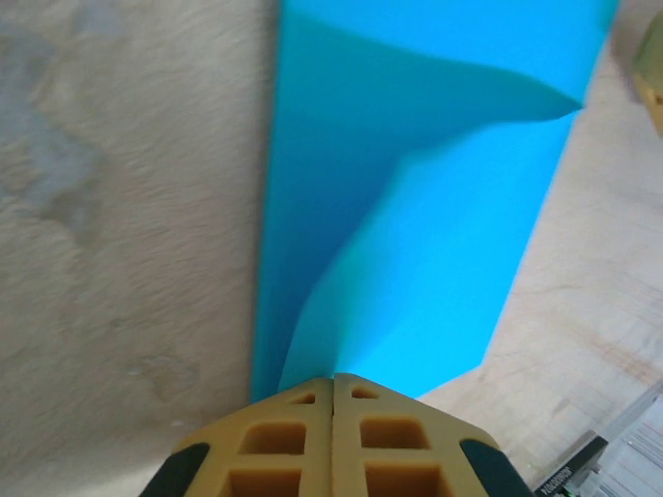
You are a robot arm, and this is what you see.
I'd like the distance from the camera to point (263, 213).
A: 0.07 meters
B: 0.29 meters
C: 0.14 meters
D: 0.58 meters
A

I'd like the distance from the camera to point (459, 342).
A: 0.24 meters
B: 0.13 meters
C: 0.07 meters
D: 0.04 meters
B

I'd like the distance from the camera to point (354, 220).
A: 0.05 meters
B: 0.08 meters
B

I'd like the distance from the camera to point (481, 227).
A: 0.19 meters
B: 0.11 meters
B

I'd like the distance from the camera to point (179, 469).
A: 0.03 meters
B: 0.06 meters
B

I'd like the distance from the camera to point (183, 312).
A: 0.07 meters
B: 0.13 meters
A

